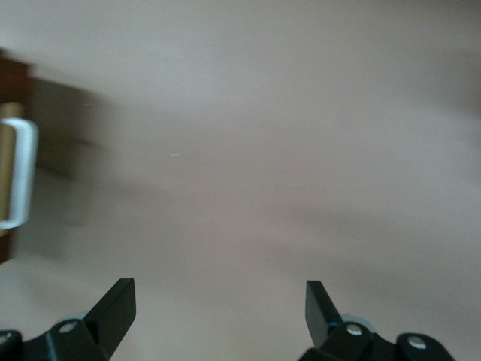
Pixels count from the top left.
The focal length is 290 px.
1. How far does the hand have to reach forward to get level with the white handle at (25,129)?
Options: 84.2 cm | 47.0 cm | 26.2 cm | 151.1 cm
26.2 cm
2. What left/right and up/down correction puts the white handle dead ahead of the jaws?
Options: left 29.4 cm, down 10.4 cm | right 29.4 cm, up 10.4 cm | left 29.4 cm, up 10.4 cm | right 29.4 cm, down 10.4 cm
left 29.4 cm, up 10.4 cm
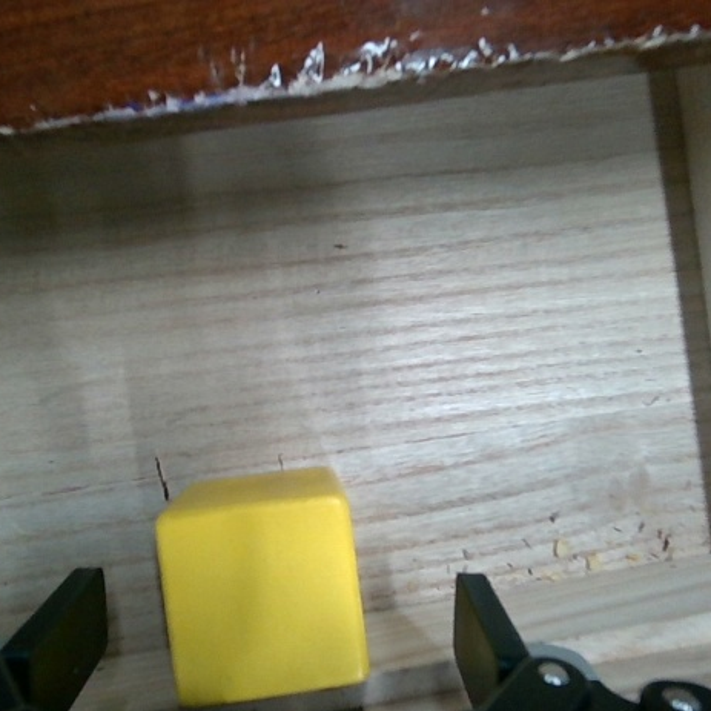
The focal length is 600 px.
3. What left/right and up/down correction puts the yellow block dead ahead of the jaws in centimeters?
left 0.7 cm, up 1.7 cm
